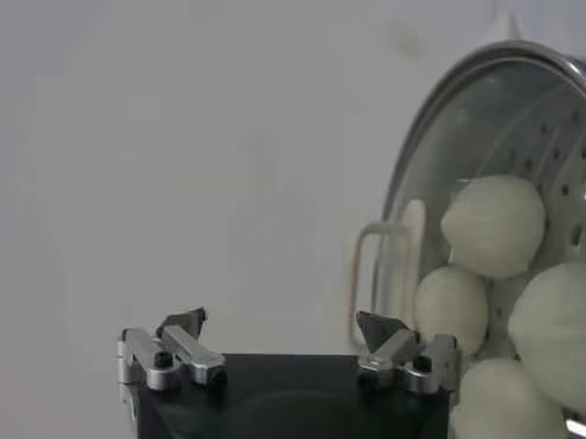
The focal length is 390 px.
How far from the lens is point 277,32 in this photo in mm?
594

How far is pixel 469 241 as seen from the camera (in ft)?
0.993

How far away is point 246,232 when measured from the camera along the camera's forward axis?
586 mm

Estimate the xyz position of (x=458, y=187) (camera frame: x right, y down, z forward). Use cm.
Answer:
(14.0, -2.7, 34.1)

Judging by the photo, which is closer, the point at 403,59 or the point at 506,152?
the point at 506,152

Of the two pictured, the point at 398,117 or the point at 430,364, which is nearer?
the point at 430,364

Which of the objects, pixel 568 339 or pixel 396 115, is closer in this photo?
pixel 568 339

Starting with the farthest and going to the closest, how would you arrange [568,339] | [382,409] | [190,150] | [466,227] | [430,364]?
1. [190,150]
2. [466,227]
3. [568,339]
4. [430,364]
5. [382,409]

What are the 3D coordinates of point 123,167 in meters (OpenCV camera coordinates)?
(-0.247, -0.075, 0.555)

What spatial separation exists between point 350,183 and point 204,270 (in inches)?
9.89

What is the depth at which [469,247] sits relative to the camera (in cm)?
30.5

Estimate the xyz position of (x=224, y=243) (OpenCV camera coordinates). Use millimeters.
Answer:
(-102, 36, 581)

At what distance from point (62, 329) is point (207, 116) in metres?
0.379

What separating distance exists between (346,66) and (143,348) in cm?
54.1

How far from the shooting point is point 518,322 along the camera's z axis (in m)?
0.234

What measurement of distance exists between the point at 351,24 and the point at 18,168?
0.545 meters

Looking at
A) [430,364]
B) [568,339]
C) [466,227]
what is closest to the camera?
[430,364]

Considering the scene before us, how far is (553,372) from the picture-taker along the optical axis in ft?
0.721

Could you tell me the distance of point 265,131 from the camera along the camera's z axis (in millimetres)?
577

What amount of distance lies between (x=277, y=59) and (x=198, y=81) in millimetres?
123

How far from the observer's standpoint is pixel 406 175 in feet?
1.156

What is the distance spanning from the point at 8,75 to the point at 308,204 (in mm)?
485

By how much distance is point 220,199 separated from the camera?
56.9cm
